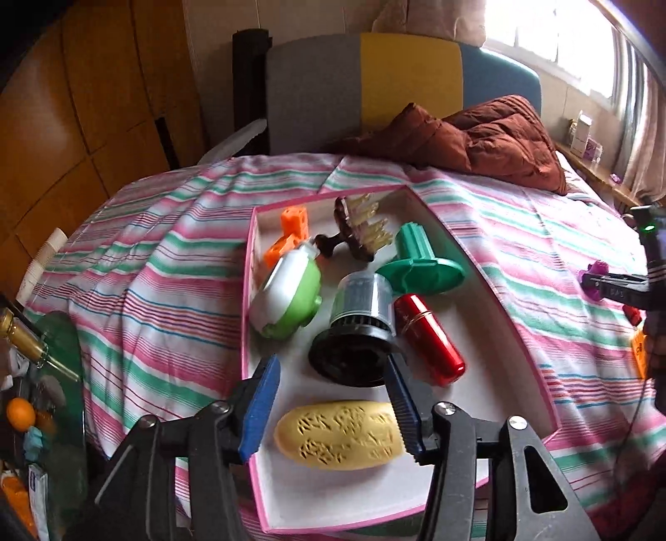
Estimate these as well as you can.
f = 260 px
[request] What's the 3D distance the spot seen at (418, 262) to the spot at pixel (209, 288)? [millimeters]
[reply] Around 201 mm.
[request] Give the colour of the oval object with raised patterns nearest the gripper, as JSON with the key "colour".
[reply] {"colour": "yellow"}
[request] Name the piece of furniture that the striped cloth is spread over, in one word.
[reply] bed
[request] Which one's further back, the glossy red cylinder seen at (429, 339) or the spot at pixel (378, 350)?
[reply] The glossy red cylinder seen at (429, 339).
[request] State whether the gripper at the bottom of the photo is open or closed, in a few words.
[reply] The gripper is open
